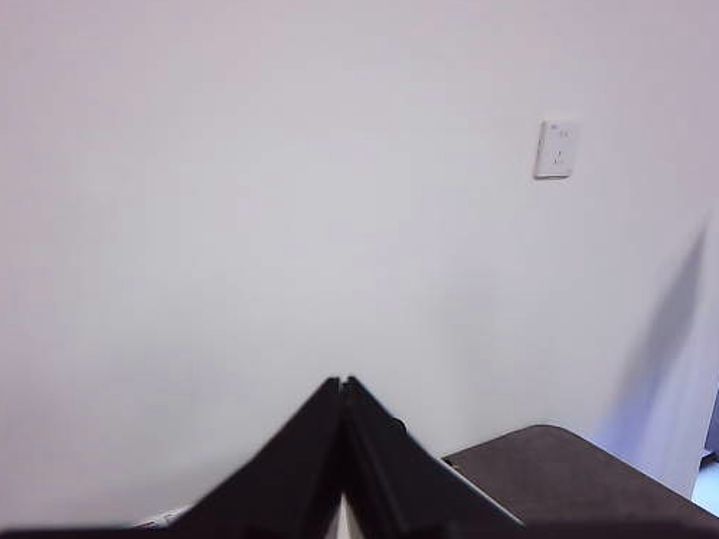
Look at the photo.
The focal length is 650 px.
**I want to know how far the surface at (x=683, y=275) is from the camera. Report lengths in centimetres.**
That's 142.6 cm.

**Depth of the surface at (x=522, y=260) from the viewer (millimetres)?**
Close to 1101 mm.

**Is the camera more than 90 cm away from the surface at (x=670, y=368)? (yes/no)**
Yes

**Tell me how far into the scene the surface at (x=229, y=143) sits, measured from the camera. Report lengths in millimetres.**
It's 742 mm away.

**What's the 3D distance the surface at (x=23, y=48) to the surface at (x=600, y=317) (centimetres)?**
I'd say 107.8 cm.

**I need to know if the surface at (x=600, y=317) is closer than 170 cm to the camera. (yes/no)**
Yes

